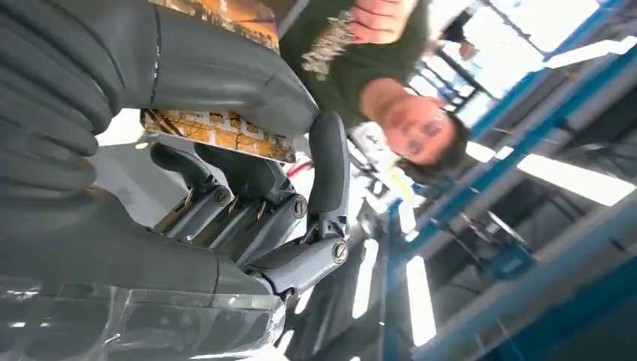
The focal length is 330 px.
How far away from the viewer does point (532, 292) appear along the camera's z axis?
210.8 cm

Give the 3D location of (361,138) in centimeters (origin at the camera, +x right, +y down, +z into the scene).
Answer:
(26.8, -27.9, 205.9)

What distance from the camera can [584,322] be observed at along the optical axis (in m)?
1.810

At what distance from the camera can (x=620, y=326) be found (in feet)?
5.686

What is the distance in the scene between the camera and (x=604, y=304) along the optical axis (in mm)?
1762

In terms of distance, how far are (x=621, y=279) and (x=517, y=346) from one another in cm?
66.7

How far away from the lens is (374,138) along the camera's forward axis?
2.045 m

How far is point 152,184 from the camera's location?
144.4cm

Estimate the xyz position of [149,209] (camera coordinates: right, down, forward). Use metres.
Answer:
(-0.747, 0.117, 1.419)

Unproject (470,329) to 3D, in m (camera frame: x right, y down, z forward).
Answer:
(1.060, 1.023, 2.257)

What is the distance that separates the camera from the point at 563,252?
2021 mm

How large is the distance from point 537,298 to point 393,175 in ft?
4.098

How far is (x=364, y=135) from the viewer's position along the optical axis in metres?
2.050

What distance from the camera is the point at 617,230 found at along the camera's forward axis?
193.8 cm
